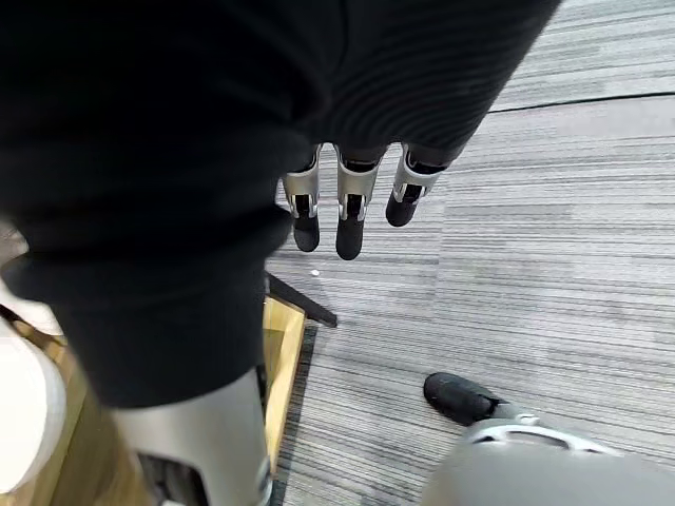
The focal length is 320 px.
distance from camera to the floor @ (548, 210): 56.0 centimetres.
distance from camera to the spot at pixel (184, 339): 5.0 centimetres.
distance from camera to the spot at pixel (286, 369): 53.5 centimetres.
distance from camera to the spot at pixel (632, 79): 57.0 centimetres.
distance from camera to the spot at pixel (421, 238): 62.6 centimetres.
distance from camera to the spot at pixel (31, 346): 21.9 centimetres.
